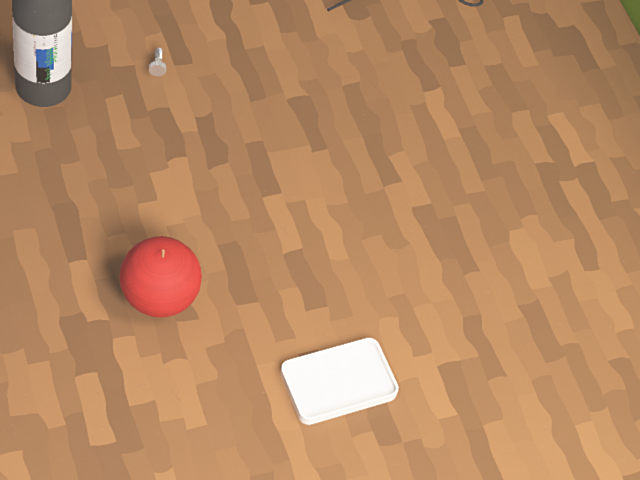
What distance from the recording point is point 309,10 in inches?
71.95

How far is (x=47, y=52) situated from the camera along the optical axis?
5.339 ft

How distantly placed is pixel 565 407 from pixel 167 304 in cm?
40.7

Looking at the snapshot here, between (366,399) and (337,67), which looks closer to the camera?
(366,399)

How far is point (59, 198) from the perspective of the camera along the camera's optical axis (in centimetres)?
163.7

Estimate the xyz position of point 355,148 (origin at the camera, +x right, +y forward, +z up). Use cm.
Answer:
(3.9, 172.4, 9.9)

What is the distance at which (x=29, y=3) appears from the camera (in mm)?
1576

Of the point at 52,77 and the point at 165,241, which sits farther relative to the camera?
the point at 52,77

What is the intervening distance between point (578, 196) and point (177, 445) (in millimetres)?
532

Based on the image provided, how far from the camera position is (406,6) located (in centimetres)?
185.1

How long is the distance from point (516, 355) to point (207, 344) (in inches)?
12.28

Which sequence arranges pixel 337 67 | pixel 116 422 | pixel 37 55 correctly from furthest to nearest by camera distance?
pixel 337 67 → pixel 37 55 → pixel 116 422

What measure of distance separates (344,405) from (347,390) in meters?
0.017

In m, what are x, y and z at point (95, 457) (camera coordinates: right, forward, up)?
(-0.209, 1.480, -0.203)

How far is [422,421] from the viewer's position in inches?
60.91

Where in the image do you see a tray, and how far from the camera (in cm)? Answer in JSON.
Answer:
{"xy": [338, 381], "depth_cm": 155.6}

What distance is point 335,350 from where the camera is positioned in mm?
1570

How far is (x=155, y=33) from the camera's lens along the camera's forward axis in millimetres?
1778
